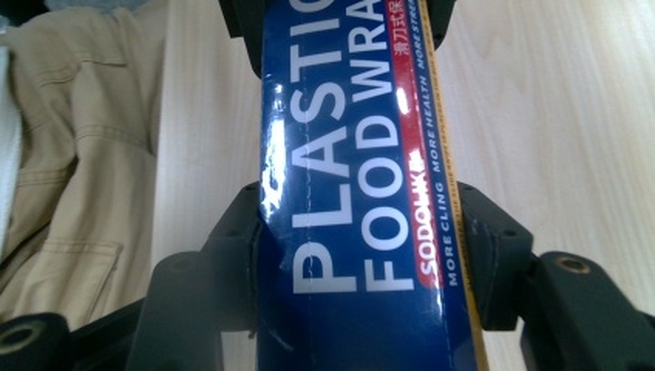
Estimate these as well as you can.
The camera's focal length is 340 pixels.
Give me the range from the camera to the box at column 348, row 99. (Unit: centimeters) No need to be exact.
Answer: 8 cm, roughly.
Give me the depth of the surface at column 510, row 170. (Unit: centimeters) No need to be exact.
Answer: It's about 22 cm away.
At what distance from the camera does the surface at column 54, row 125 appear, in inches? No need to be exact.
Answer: Estimated at 11 in.
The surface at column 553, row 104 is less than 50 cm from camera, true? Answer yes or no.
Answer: Yes
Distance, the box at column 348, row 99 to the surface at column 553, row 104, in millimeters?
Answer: That's roughly 213 mm.
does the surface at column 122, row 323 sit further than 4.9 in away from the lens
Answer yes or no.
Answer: No
